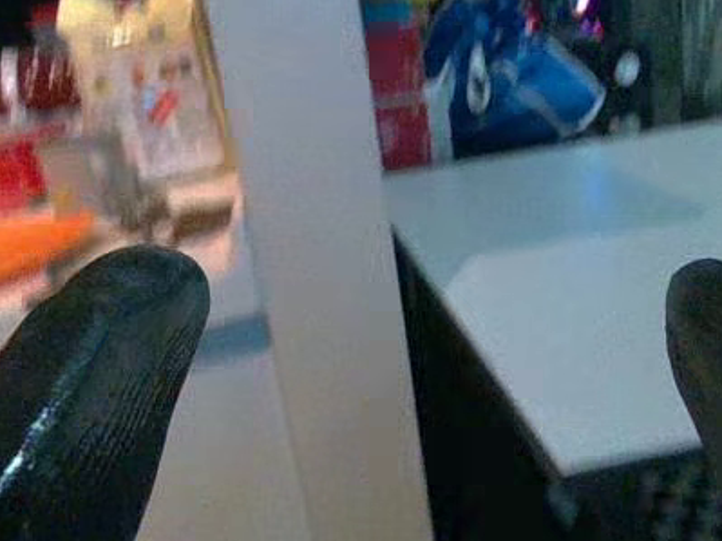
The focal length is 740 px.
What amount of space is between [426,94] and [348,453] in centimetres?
61.2

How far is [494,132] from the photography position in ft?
3.617

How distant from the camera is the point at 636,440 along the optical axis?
38.9 centimetres

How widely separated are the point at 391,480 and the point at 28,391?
1.732 feet

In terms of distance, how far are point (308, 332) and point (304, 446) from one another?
3.64 inches

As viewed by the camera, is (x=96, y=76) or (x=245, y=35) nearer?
(x=245, y=35)

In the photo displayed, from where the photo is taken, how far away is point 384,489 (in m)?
0.573

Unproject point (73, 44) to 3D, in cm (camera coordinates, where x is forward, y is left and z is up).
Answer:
(76.8, 30.3, 23.9)

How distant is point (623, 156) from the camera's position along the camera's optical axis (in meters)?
0.933

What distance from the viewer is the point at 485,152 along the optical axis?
111.5 cm

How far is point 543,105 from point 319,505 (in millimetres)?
757

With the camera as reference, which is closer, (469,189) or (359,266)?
(359,266)

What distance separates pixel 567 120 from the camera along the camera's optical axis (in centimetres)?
112.7

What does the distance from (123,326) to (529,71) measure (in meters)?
1.112

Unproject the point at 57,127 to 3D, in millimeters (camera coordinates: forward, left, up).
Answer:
(835, 345, 163)

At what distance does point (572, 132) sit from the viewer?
1.133 m

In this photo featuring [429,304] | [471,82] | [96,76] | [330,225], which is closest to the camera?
[330,225]

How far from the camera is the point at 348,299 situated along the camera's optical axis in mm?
510

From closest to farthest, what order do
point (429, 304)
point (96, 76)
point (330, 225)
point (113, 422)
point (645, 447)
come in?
point (113, 422)
point (645, 447)
point (330, 225)
point (429, 304)
point (96, 76)

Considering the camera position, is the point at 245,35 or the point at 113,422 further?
the point at 245,35

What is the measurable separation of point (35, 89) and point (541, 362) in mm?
687

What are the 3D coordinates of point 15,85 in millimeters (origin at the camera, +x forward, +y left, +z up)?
(861, 406, 217)

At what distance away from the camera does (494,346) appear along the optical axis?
0.507 meters
